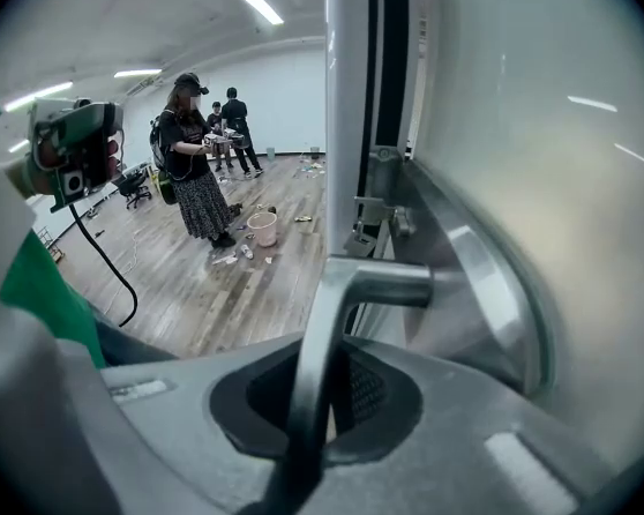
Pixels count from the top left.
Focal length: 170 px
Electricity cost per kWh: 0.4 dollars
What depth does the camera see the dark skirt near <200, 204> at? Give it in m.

1.32 metres.

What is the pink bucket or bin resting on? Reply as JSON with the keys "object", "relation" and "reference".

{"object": "pink bin", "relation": "on", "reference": "floor"}

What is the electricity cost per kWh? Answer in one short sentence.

The electricity costs 0.4 dollars per kWh.

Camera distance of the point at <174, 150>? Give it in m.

0.97 metres.

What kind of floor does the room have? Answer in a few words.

Wood-look plank flooring

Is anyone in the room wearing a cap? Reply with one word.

Yes

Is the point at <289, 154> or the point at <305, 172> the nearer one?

The point at <305, 172>.

